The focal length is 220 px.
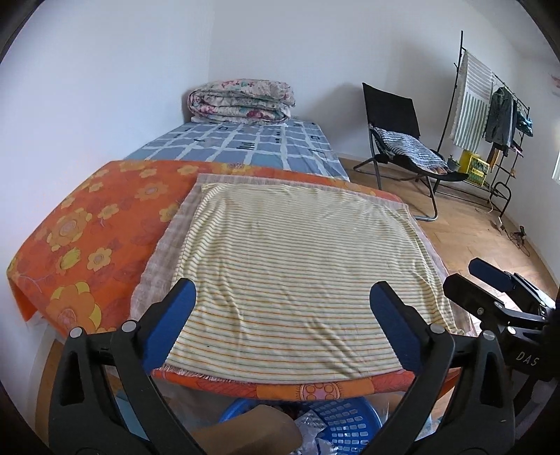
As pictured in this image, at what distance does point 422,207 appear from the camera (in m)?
1.394

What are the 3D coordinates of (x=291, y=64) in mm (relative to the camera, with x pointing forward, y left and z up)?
(1486, -88, 1326)

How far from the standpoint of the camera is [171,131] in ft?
3.764

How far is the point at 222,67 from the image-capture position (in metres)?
1.485

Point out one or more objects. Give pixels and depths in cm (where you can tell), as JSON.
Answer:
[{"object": "clothes rack", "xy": [455, 83]}, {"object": "orange flowered cloth", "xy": [91, 231]}, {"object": "black folding chair", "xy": [392, 111], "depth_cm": 144.1}, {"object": "yellow striped cloth", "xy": [298, 259], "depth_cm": 38.6}, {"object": "folded quilt", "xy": [242, 102], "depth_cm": 128.5}, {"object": "blue plastic basket", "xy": [345, 425]}]

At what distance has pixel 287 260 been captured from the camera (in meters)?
0.381

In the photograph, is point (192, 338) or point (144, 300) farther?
point (144, 300)

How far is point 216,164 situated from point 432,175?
1154mm

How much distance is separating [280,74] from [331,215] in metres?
1.614

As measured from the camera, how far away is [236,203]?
496 millimetres

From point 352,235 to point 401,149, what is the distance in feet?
3.323

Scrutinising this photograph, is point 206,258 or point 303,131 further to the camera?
point 303,131

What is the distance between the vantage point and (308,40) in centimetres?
134.7

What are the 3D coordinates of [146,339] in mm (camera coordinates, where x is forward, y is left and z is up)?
(58, 48, -42)

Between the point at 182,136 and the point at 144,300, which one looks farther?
the point at 182,136

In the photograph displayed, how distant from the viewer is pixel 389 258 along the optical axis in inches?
16.69

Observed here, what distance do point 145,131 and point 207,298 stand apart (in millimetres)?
1038

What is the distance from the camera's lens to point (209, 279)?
1.056 feet
